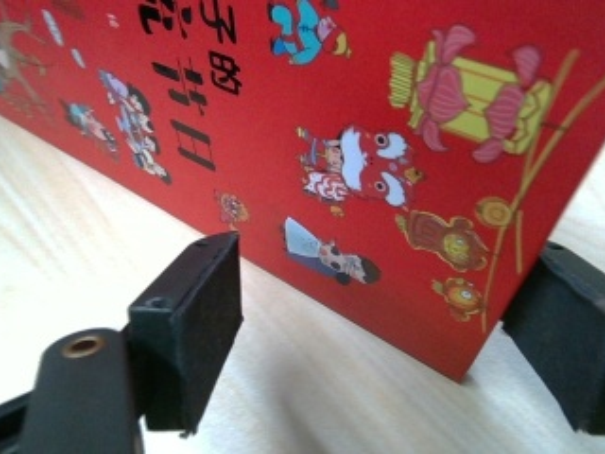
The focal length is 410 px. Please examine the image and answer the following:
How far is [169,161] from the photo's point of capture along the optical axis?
0.392 feet

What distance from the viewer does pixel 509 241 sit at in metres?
0.063

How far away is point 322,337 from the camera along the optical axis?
0.407 ft

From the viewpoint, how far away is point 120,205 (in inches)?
6.44

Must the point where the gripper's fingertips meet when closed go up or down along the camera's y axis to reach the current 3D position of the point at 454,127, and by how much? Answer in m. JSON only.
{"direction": "up", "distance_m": 0.021}

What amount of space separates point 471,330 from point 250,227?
0.061 meters

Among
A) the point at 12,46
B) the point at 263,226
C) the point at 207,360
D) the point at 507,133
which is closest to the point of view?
the point at 507,133

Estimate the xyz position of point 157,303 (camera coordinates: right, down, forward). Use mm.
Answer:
(-22, 12, 65)

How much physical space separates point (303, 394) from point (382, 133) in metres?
0.080

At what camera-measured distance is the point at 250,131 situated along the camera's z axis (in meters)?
0.085

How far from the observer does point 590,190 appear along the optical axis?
0.484 ft

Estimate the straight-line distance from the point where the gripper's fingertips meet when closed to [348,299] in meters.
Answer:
0.016

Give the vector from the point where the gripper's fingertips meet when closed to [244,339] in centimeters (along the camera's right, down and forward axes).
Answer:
(-3.4, 2.7, 1.4)

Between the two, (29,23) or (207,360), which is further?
(29,23)

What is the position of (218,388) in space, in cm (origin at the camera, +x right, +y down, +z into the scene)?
(-2.3, 4.5, 11.7)

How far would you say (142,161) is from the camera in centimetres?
13.5

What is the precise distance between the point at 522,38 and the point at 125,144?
121 mm

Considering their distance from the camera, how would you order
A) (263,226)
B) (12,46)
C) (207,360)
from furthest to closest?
(12,46) → (263,226) → (207,360)

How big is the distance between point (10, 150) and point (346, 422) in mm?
181

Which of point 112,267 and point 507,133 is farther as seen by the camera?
point 112,267

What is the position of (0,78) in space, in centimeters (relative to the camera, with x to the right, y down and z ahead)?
(-12.2, -6.0, 17.4)

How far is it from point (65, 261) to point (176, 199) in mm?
48

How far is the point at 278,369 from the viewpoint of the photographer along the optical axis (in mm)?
119

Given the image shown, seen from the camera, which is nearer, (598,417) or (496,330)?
(598,417)

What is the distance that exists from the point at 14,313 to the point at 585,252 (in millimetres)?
189

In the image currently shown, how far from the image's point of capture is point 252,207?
10.3cm

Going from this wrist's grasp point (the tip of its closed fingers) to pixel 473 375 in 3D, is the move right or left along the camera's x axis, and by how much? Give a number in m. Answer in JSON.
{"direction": "right", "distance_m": 0.032}
